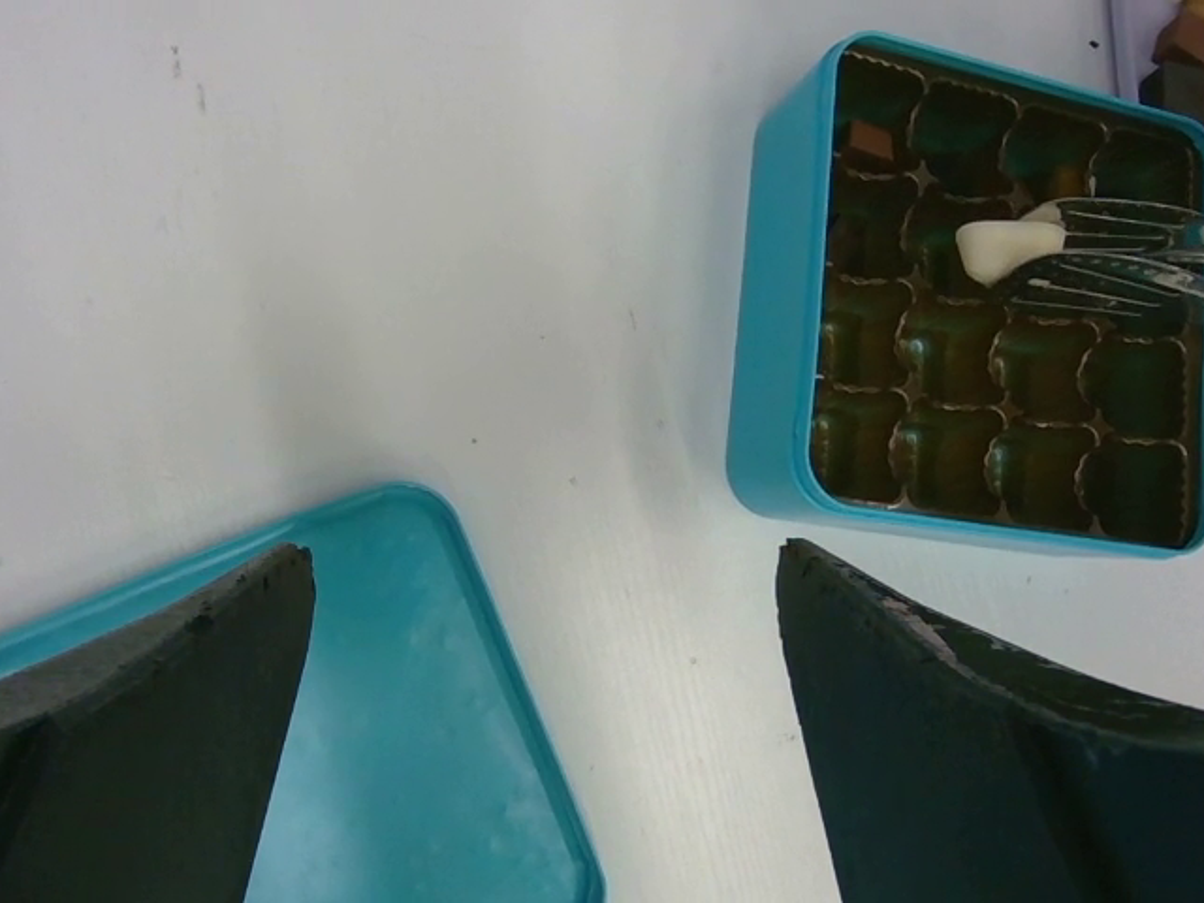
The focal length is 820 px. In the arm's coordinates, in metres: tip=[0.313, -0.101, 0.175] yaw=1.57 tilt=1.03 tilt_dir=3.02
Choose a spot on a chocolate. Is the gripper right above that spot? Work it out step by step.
Chocolate: at (1189, 42)
Going straight down, the gripper lands at: (464, 560)
Error right in the image: about 0.345 m
Error up in the image: about 0.245 m
Image right, in the arm's axes = (cos(yaw), sin(yaw)) = (cos(1.57), sin(1.57)) = (0.001, 1.000)
Image up, in the arm's axes = (-sin(yaw), cos(yaw)) = (-1.000, 0.001)
Move = error right * image right + error up * image up = 0.345 * (0.001, 1.000) + 0.245 * (-1.000, 0.001) = (-0.245, 0.345) m
New position = tip + move = (0.313, -0.101) + (-0.245, 0.345) = (0.068, 0.244) m
Distance to move = sqrt((-0.245)^2 + 0.345^2) = 0.423 m
Lined up (within 0.02 m)? 0.423 >= 0.02, so no
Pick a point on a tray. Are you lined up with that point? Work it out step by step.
Tray: at (420, 807)
Going straight down, the gripper lands at: (464, 560)
Error right in the image: about -0.015 m
Error up in the image: about -0.090 m
Image right, in the arm's axes = (cos(yaw), sin(yaw)) = (cos(1.57), sin(1.57)) = (0.001, 1.000)
Image up, in the arm's axes = (-sin(yaw), cos(yaw)) = (-1.000, 0.001)
Move = error right * image right + error up * image up = -0.015 * (0.001, 1.000) + (-0.090) * (-1.000, 0.001) = (0.090, -0.015) m
New position = tip + move = (0.313, -0.101) + (0.090, -0.015) = (0.403, -0.116) m
Distance to move = sqrt(0.090^2 + (-0.015)^2) = 0.091 m
Lined up (within 0.02 m)? 0.091 >= 0.02, so no
